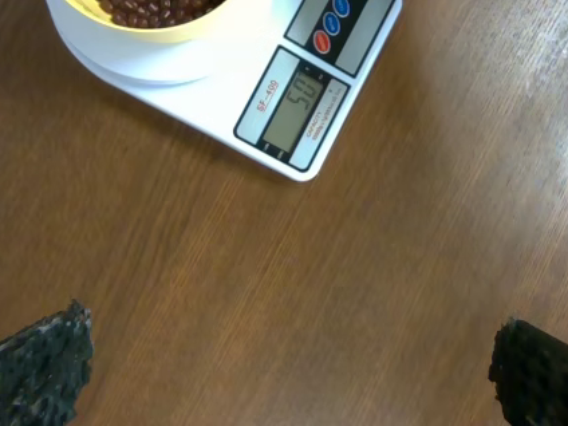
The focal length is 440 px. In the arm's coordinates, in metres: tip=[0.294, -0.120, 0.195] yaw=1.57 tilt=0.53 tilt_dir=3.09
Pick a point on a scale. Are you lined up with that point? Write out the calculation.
Scale: pixel (261, 86)
Where the gripper would land: (287, 257)
Offset right in the picture ≈ -0.018 m
Offset up in the picture ≈ 0.113 m
Picture right, in the arm's axes = (cos(yaw), sin(yaw)) = (cos(1.57), sin(1.57)) = (0.001, 1.000)
Picture up, in the arm's axes = (-sin(yaw), cos(yaw)) = (-1.000, 0.001)
Move = offset right * picture right + offset up * picture up = -0.018 * (0.001, 1.000) + 0.113 * (-1.000, 0.001) = (-0.113, -0.018) m
New position = tip + move = (0.294, -0.120) + (-0.113, -0.018) = (0.181, -0.138) m
Distance to move = sqrt((-0.113)^2 + (-0.018)^2) = 0.114 m
Lined up (within 0.02 m)? 0.114 >= 0.02, so no
